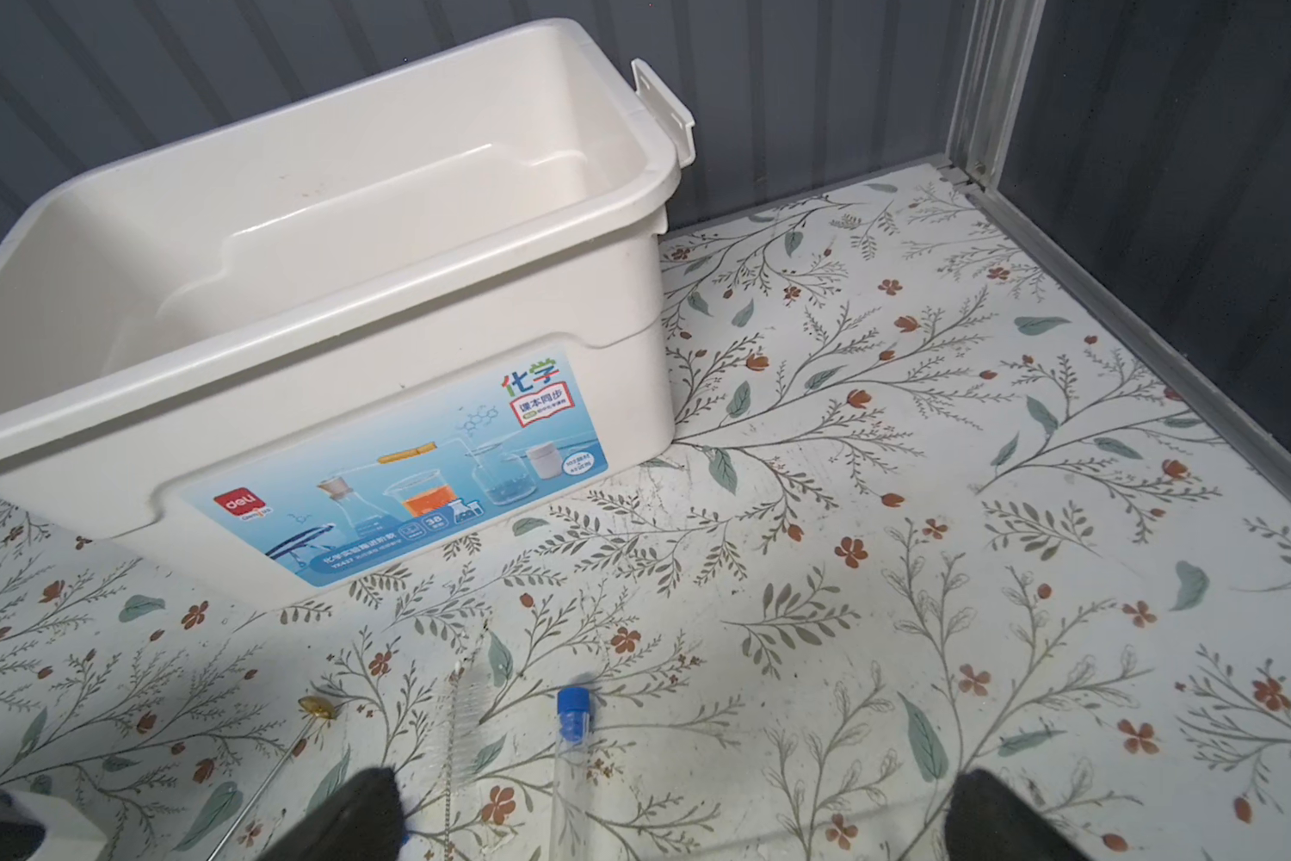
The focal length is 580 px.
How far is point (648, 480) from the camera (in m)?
0.361
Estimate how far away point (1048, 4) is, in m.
0.441
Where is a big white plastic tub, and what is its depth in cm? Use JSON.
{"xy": [305, 339], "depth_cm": 21.2}
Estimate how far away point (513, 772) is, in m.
0.275
